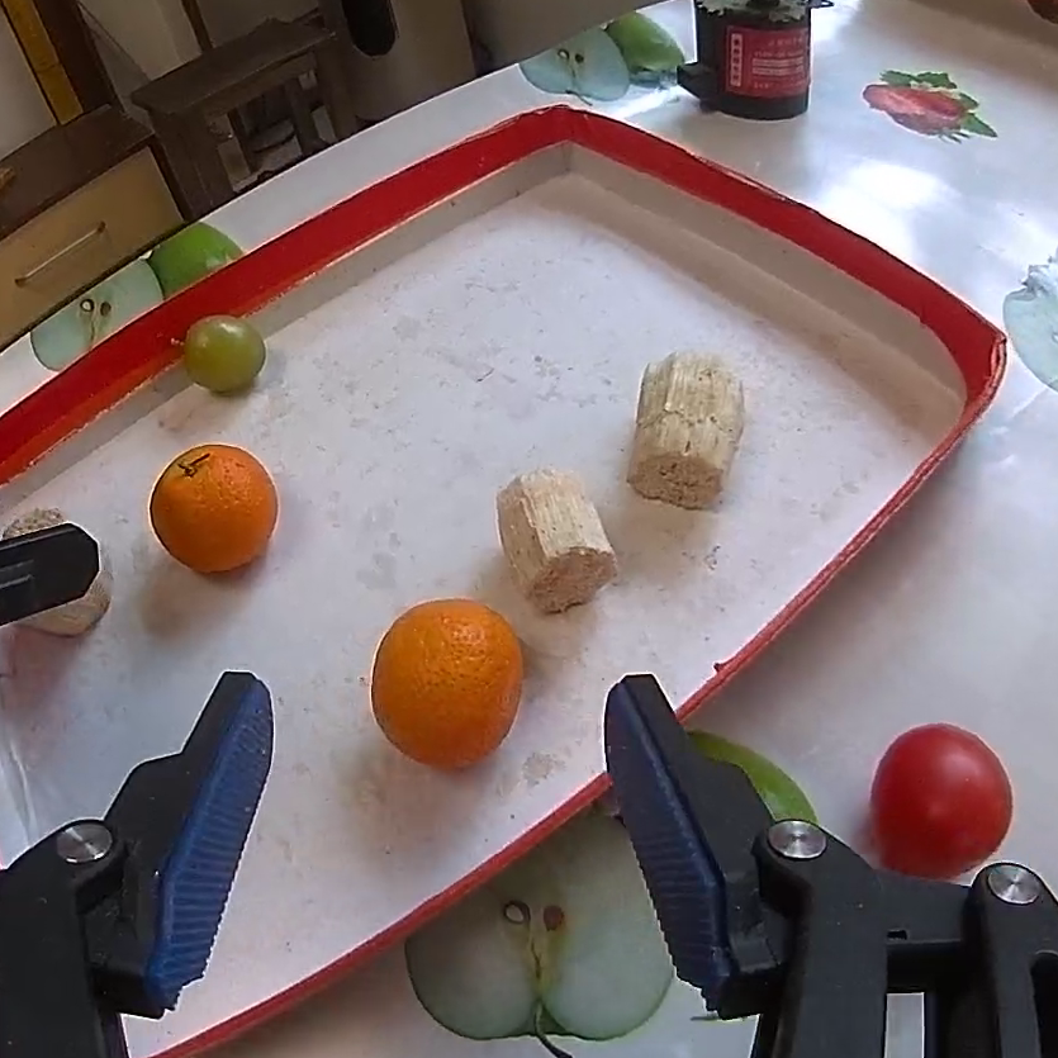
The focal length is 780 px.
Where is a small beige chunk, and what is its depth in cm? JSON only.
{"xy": [550, 529], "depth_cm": 17.5}
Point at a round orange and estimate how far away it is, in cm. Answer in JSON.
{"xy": [451, 667], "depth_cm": 15.2}
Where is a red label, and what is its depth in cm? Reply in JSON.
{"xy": [762, 60], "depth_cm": 29.6}
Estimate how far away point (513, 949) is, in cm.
14.4
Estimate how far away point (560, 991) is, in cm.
13.7
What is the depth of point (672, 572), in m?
0.188
